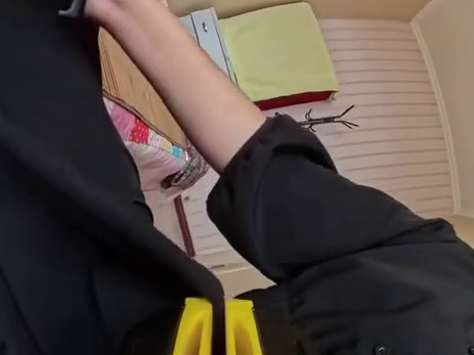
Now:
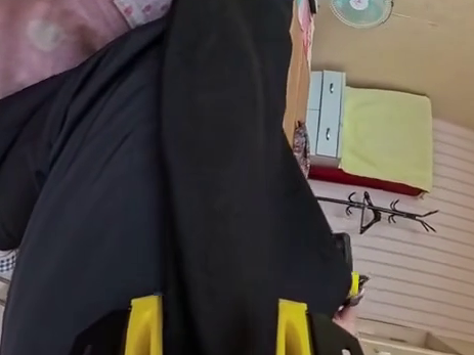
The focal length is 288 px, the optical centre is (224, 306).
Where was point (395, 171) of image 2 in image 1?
[297, 82]
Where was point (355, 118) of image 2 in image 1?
[238, 46]
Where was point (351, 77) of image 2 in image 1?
[220, 9]
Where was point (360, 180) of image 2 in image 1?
[266, 103]
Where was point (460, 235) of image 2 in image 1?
[384, 122]
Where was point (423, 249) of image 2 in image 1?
[352, 147]
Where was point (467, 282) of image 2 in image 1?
[408, 164]
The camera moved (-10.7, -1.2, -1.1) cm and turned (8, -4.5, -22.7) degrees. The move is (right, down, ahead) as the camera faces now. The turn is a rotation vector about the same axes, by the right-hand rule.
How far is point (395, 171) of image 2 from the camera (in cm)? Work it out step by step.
Same point in image 1: (297, 82)
Lens distortion: too large to triangulate
Depth by eye ≈ 216.4 cm
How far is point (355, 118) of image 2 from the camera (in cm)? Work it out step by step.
Same point in image 1: (238, 46)
Lens distortion: too large to triangulate
Depth by eye ≈ 212.6 cm
